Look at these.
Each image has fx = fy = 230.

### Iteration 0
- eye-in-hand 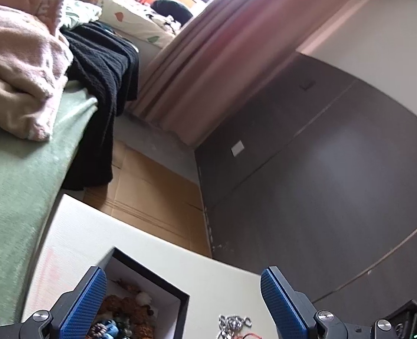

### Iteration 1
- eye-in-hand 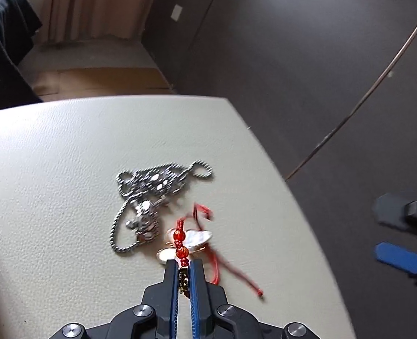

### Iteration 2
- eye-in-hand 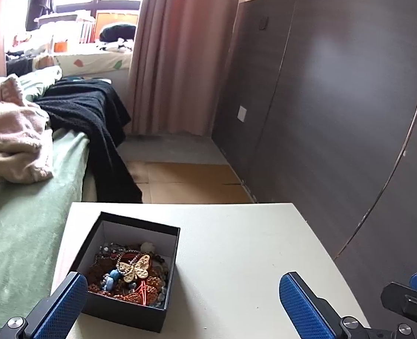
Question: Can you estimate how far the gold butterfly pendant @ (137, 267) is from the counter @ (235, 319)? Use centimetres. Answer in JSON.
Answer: {"estimate_cm": 13.3}

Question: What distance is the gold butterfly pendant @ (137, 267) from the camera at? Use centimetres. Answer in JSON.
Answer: {"estimate_cm": 23.0}

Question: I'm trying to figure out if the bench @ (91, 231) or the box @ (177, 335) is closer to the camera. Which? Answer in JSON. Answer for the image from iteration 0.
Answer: {"estimate": "box"}

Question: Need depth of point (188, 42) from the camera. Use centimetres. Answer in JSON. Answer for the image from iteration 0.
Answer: {"estimate_cm": 126.9}

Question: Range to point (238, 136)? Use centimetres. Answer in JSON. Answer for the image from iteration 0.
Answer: {"estimate_cm": 150.4}

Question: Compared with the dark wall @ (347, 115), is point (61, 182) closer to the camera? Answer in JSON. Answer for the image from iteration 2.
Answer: {"estimate": true}

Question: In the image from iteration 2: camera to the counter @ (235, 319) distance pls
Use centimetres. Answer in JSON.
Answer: {"estimate_cm": 22.8}

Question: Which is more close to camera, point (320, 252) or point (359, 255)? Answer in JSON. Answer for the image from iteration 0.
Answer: {"estimate": "point (359, 255)"}

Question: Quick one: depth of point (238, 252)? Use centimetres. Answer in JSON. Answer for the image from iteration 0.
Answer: {"estimate_cm": 99.4}

